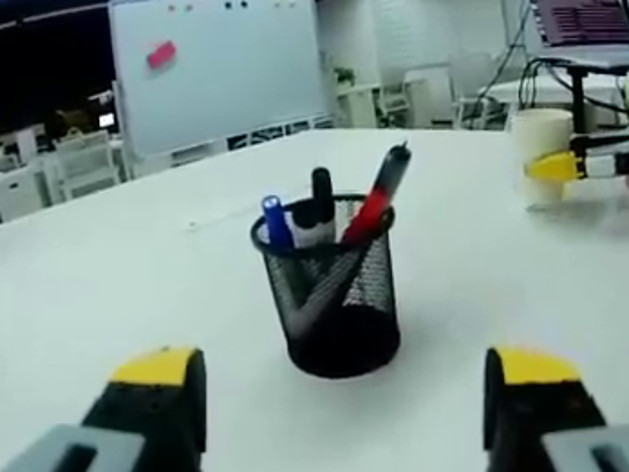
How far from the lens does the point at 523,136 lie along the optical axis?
13.75 inches

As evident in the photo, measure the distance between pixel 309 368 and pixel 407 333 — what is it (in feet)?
0.246

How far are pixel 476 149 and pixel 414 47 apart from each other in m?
5.207

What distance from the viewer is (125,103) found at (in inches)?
45.66

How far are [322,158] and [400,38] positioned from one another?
208.61 inches

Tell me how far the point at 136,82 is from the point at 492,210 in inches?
48.32

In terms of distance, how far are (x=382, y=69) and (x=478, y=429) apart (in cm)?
617.9

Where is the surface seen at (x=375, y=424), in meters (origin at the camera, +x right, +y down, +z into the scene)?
(0.032, 0.108, 0.196)

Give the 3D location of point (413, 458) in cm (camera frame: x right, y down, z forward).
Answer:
(4.7, 11.7, 16.8)

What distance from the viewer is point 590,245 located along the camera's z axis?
299 millimetres

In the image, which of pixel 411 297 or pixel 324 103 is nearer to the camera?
pixel 411 297

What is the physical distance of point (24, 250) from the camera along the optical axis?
570 millimetres

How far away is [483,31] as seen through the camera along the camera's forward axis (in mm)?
4213

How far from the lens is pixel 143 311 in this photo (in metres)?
0.348

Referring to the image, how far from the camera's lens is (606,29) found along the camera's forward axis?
2.205 ft

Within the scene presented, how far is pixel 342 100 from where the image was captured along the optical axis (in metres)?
4.218

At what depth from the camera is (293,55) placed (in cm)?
147.1

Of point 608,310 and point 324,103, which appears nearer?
point 608,310

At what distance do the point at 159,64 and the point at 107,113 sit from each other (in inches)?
186.27

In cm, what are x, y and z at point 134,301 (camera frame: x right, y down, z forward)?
(-19.1, 7.5, 37.1)

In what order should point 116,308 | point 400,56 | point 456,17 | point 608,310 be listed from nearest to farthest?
point 608,310 < point 116,308 < point 456,17 < point 400,56

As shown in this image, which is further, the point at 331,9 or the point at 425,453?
the point at 331,9

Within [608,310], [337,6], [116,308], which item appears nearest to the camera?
[608,310]
